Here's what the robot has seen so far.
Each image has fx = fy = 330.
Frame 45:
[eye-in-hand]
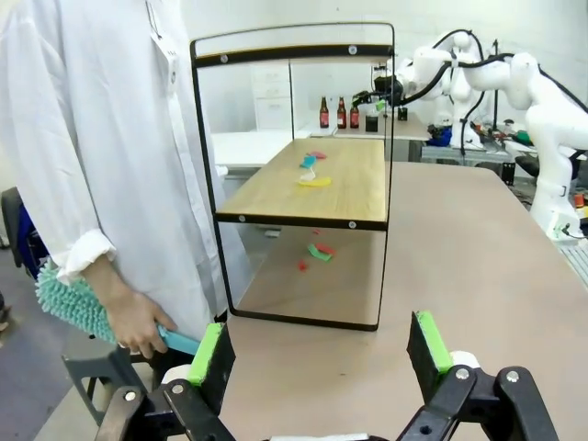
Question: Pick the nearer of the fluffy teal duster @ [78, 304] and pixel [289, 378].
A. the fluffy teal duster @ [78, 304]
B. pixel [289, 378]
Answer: B.

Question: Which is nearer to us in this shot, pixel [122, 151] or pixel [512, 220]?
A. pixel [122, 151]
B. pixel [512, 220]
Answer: A.

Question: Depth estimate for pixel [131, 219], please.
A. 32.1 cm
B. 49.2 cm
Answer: B.

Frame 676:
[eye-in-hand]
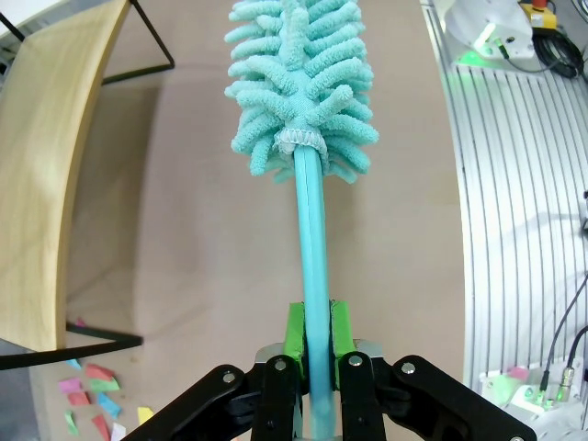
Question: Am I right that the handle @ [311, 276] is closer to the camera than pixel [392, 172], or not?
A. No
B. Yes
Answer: B.

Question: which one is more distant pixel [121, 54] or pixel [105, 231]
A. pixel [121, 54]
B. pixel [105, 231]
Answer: A.

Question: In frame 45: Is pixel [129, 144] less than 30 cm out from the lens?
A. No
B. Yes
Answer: A.

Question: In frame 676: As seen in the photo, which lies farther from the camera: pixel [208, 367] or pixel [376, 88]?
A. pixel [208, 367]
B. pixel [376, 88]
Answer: B.

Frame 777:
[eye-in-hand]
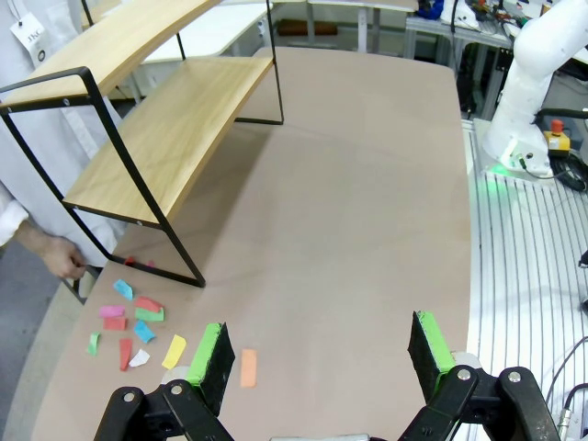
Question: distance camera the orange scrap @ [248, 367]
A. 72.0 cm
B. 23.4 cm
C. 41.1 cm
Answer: C.

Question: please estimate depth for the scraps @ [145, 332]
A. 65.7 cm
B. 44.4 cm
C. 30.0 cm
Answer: B.

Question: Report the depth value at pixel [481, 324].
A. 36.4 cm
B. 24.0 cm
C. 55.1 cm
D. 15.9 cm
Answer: C.

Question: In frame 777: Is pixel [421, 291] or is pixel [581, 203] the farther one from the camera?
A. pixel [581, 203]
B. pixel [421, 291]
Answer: A.

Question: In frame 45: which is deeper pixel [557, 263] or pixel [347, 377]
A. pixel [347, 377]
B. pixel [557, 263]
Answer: B.

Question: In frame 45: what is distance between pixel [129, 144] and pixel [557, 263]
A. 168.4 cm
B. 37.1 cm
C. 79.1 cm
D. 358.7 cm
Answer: C.

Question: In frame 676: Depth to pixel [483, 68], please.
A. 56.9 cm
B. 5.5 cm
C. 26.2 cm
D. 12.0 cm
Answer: A.

